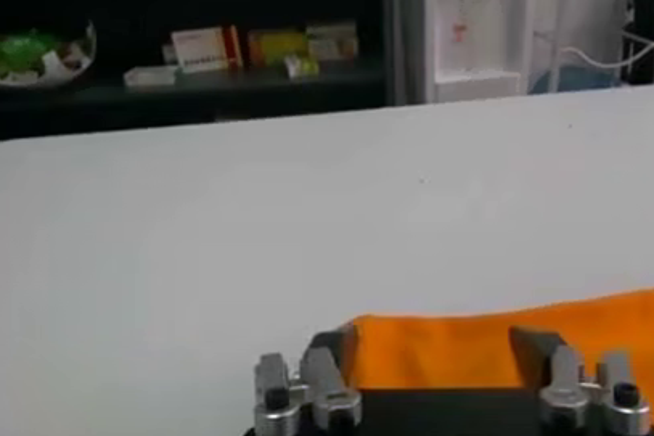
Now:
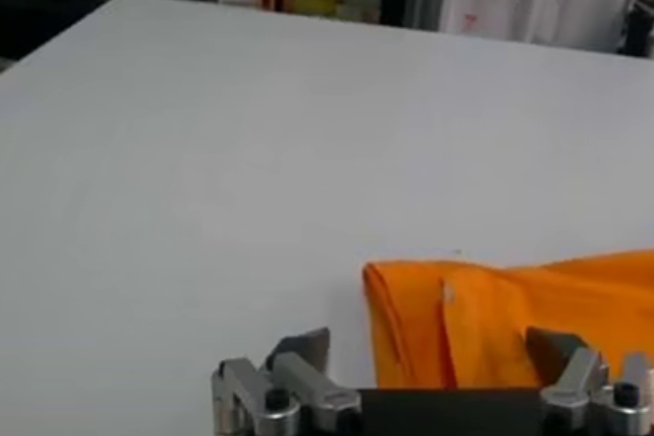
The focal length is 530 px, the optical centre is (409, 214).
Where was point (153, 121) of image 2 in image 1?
out of view
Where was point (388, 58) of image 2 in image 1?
[367, 176]
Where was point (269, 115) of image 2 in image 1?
[166, 388]
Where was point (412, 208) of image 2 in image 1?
out of view
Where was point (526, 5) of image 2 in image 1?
[519, 2]
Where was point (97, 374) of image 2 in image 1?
out of view
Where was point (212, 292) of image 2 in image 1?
out of view
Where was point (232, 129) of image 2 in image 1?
out of view
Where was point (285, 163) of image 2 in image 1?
out of view
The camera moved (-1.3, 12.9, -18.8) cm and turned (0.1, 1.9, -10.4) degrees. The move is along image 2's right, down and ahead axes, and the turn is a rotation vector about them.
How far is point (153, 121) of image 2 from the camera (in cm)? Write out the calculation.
In image 1: out of view, so can't triangulate
Depth by eye ≈ 37.2 cm
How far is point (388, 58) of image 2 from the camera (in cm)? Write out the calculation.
In image 1: (367, 176)
Lens distortion: small
Corrected for the turn = (367, 176) rotated by (-0.1, -1.9, 10.4) degrees = (357, 168)
Disparity in y = 168 - 58 = 110 px
Pixels from centre = 168 - 214 = -46 px
Depth = (focal length * move down - pixels from centre * move ahead) / disparity = (530 * 12.9 - (-46) * (-18.8)) / 110 = (6837 - 864.8) / 110 = 5972.2 / 110 = 54.3 cm
